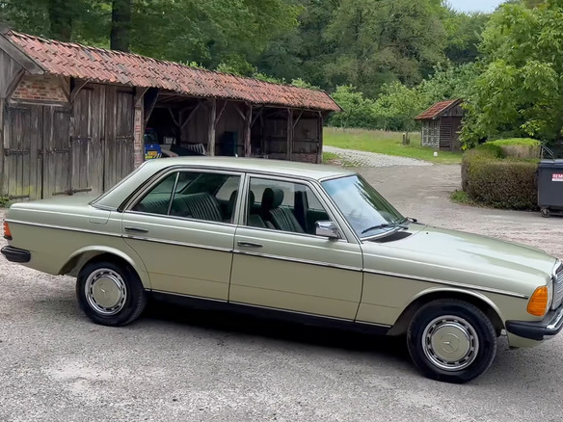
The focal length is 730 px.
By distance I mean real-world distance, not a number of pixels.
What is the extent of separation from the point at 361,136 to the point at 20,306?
48.2 meters

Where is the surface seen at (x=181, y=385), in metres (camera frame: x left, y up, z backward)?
(0.69, -1.22, -5.10)

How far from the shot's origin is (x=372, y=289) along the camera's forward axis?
551 centimetres

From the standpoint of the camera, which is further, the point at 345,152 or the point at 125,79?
the point at 345,152

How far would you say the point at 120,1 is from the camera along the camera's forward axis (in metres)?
29.8

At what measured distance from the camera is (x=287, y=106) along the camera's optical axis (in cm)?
2687

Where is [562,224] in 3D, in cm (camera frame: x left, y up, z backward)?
(-641, -30, -1641)

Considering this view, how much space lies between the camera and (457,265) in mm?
5348

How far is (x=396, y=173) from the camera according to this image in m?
30.0

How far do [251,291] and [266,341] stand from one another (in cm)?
57

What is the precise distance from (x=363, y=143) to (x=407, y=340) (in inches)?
1794

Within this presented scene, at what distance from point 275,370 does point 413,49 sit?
239 feet

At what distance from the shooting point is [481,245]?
19.8 ft

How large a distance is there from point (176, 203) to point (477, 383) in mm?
2857

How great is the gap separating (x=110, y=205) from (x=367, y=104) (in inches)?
2156

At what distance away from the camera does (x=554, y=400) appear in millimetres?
5121

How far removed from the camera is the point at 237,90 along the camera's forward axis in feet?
76.5

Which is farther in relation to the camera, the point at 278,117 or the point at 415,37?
the point at 415,37

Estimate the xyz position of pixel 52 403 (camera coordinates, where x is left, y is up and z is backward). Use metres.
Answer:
(1.46, -1.23, -4.73)

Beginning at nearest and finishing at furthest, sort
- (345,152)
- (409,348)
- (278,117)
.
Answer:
(409,348) → (278,117) → (345,152)

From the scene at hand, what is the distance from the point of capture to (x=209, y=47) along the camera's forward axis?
46358mm

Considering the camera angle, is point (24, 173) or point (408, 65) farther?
point (408, 65)

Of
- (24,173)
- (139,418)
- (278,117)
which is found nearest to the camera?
(139,418)
